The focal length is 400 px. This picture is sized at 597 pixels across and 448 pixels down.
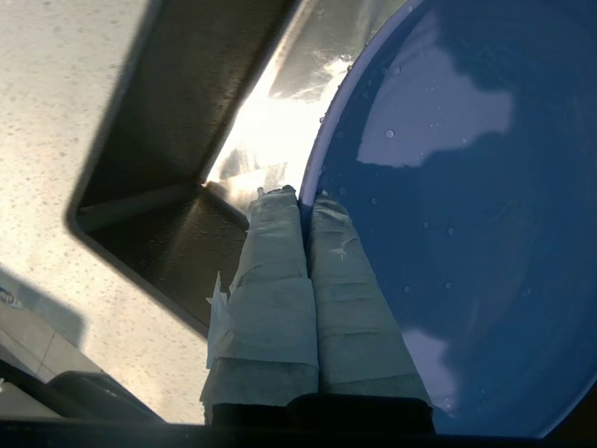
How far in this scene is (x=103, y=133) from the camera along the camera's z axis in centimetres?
29.5

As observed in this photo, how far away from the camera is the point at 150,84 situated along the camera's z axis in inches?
12.15

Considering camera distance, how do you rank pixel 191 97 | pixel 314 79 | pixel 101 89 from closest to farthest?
pixel 101 89 → pixel 191 97 → pixel 314 79

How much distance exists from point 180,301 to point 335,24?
1.114 ft

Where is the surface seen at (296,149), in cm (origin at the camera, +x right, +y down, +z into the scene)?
(-0.3, -9.0, 48.4)

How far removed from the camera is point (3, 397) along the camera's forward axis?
1.465ft

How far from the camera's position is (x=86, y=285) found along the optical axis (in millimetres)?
324

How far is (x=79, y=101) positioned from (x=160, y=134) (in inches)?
3.61

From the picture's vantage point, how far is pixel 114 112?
291mm

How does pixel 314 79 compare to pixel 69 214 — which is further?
pixel 314 79

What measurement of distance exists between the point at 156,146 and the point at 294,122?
6.87 inches

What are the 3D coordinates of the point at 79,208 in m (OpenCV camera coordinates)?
(-0.186, -0.014, 0.321)

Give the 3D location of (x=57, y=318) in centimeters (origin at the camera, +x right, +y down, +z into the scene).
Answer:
(-21.8, 8.6, 33.9)

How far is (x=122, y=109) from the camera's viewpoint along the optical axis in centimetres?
29.8

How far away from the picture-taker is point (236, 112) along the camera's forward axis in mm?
480

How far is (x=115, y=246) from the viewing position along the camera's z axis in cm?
33.4

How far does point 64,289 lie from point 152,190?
138 millimetres

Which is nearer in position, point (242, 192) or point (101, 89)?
point (101, 89)

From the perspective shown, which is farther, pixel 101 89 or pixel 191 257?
pixel 191 257

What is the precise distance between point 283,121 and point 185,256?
205 mm

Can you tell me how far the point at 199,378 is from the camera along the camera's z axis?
1.085ft

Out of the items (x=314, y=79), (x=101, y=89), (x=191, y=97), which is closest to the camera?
(x=101, y=89)

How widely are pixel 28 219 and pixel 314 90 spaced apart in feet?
1.074
